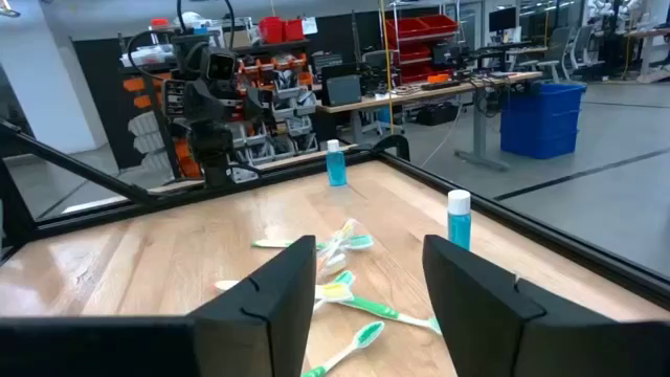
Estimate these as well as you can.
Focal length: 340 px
If this photo were cropped to just its left half, would most of the white cap at x=459, y=195 survive the crop?
Answer:
No
Suppose the white cap at x=459, y=195 moved straight down the image without any sideways drift. Would it end up in the left half of the frame?
Answer:
No
